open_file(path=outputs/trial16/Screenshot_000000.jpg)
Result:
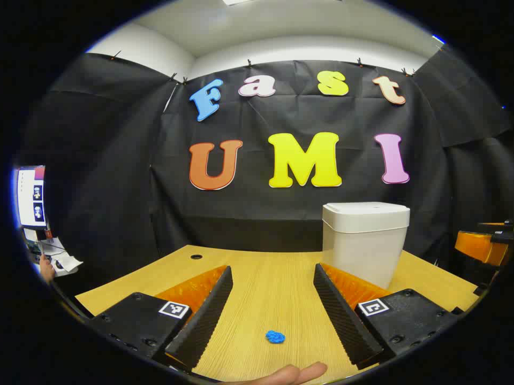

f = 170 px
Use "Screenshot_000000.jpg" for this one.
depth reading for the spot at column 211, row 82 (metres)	0.839
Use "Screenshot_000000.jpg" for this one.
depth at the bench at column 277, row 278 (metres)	0.468
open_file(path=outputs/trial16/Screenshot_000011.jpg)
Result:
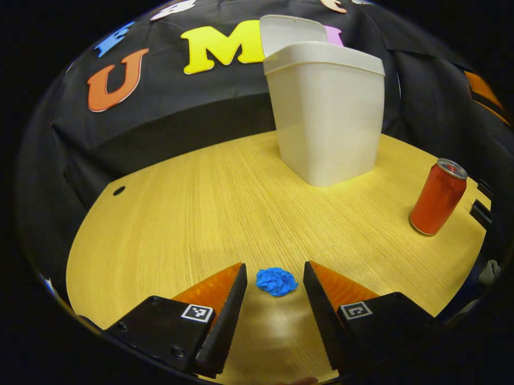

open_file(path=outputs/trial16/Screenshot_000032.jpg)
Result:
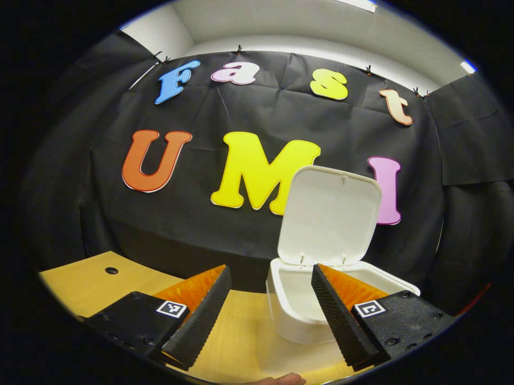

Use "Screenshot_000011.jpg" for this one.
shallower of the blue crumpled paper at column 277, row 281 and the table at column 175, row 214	blue crumpled paper
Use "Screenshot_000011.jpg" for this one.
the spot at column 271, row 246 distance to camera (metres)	0.189
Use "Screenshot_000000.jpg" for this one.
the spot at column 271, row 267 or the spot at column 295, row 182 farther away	spot at column 295, row 182
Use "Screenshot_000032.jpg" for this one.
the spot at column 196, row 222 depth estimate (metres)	0.507
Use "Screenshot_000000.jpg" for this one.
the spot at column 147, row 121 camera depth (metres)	0.727
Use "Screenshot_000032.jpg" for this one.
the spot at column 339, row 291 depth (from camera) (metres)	0.085
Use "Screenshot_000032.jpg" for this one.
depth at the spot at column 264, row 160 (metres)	0.546
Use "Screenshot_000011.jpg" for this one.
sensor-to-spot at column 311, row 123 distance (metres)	0.220
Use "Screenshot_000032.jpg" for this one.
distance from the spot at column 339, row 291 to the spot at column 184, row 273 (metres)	0.554
